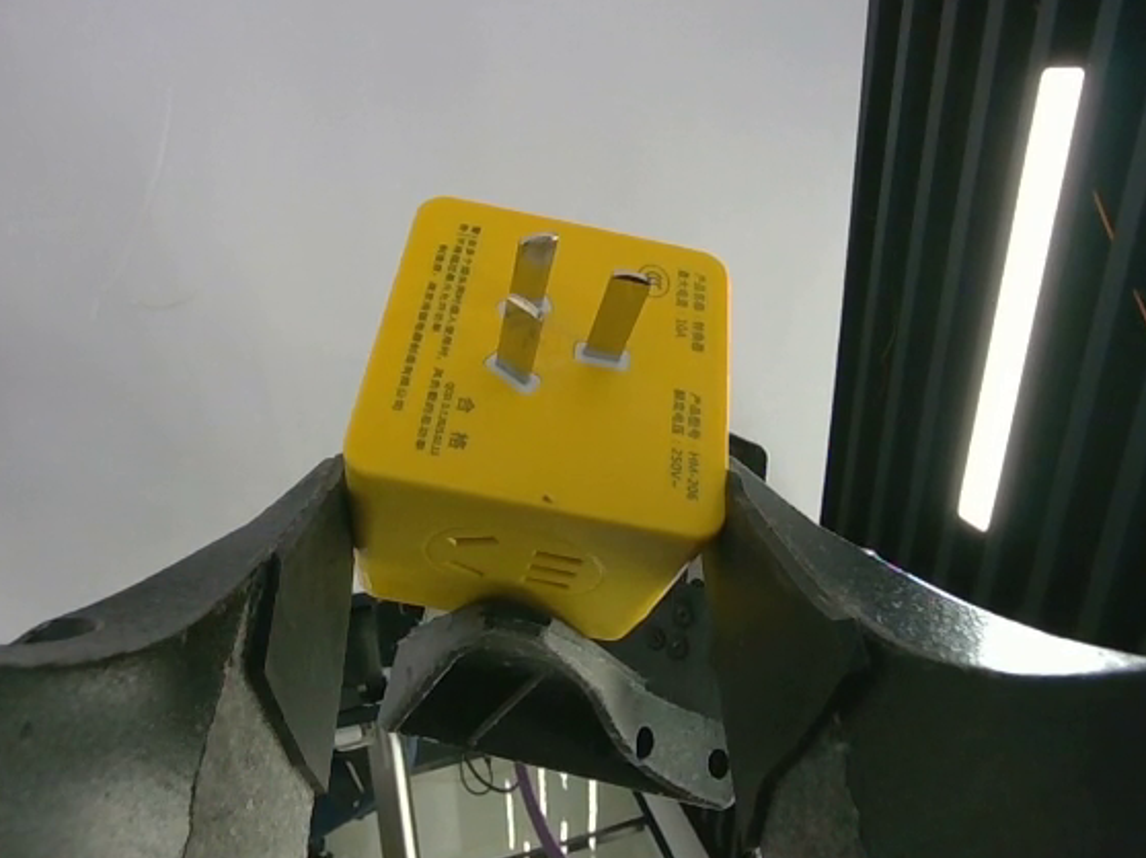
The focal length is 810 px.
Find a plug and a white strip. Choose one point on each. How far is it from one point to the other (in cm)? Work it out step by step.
Plug: pixel (539, 436), depth: about 12.3 cm
White strip: pixel (1058, 87), depth: about 189.0 cm
Offset across the image: about 140.9 cm
Depth offset = 189.0 - 12.3 = 176.7 cm
Straight-line distance = sqrt(offset across the image^2 + depth offset^2) = sqrt(140.9^2 + 176.7^2) = 226.0 cm
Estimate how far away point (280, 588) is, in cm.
9.3
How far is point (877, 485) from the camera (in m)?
2.776
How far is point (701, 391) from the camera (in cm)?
13.2
